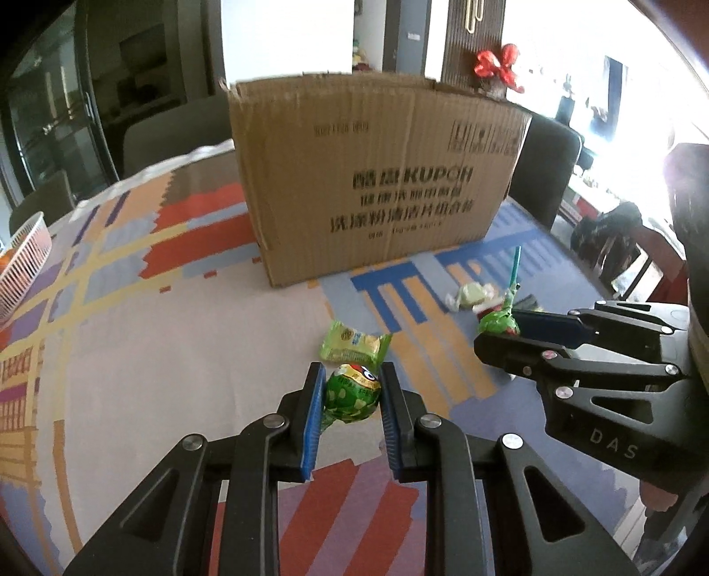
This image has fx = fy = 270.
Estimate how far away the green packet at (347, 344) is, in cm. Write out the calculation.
Physical span ~ 4.2 cm
Endpoints: (324, 338), (385, 354)
Span in the image = sqrt((385 - 324)**2 + (354 - 338)**2) = 63 px
Distance = focal length * physical span / span in the image = 270 * 4.2 / 63 = 18.0 cm
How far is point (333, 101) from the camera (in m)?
0.117
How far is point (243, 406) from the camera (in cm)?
16.1
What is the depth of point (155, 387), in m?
0.160
